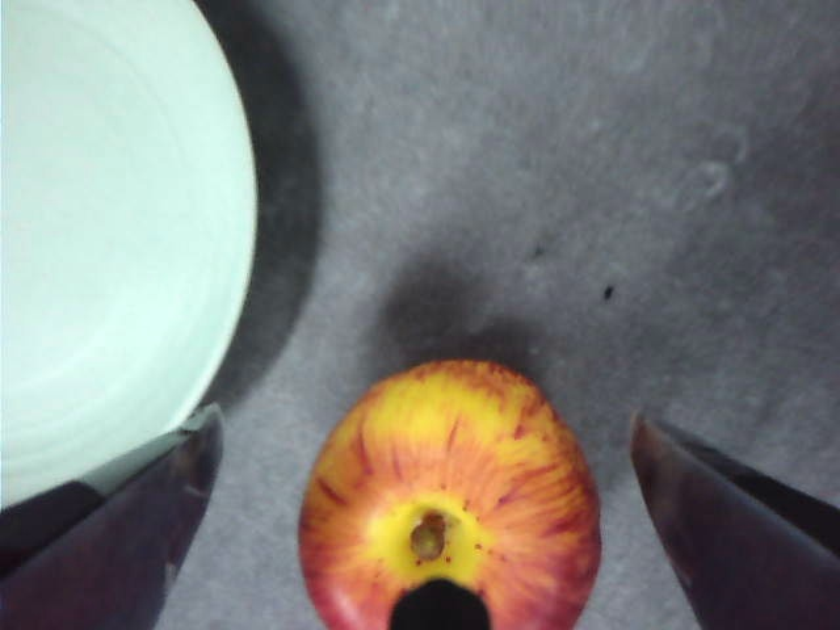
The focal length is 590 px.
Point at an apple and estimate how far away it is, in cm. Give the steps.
Pixel: (453, 478)
Edges: (305, 495), (596, 495)
Size in pixels = 596 − 305 = 291 px
Actual size ≈ 6.4 cm
Depth = focal length × actual size ÷ size in pixels = 590 × 6.4 ÷ 291 = 13.0 cm
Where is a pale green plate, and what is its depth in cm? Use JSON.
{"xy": [129, 206], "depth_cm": 18.7}
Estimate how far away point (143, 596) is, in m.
0.101
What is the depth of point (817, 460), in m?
0.179
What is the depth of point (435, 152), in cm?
18.4
